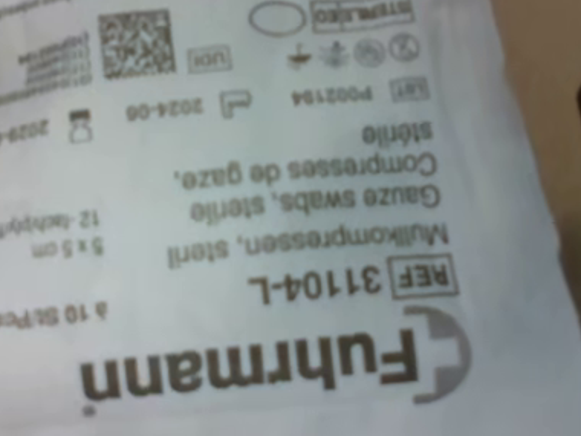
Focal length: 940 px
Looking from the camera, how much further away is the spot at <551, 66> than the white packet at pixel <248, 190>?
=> 4.9 centimetres
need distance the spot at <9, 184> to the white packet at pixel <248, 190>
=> 2.6 centimetres
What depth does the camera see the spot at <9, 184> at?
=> 10.1 centimetres
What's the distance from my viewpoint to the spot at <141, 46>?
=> 10.3 centimetres
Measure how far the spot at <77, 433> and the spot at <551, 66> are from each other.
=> 9.2 centimetres
